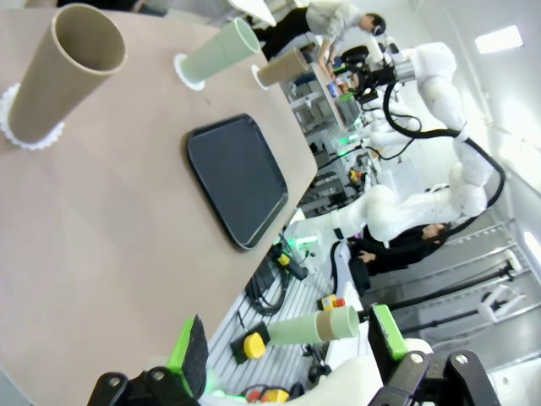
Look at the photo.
**Question:** The point at column 329, row 280 — depth in cm? Number only.
**Answer:** 135.4

**Question:** please estimate depth for the point at column 499, row 255
Answer in cm. Number only.
**Answer:** 327.2

**Question:** between the point at column 521, row 308 and the point at column 121, row 289 which is further from camera
**Answer:** point at column 521, row 308

**Question:** Seen from the camera, which is farther off, the point at column 463, row 360 or the point at column 243, row 322?
**Answer:** point at column 243, row 322

**Question:** What's the camera depth reading for the point at column 68, row 108 in cm? Number only.
**Answer:** 25.1

